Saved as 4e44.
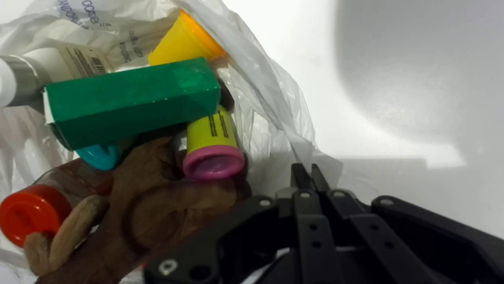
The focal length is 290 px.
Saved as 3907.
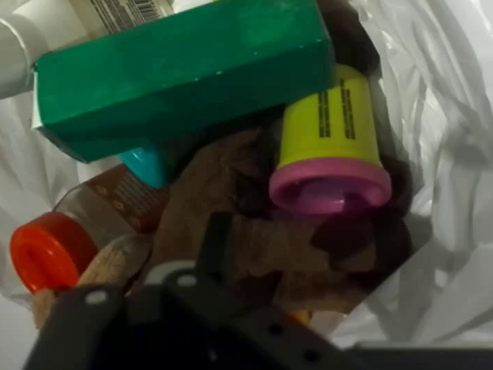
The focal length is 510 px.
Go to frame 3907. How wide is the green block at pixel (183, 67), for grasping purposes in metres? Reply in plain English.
0.046 m or so.
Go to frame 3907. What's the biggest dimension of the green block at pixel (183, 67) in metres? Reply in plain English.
around 0.113 m
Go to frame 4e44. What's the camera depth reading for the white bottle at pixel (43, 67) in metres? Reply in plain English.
I'd say 0.189 m.
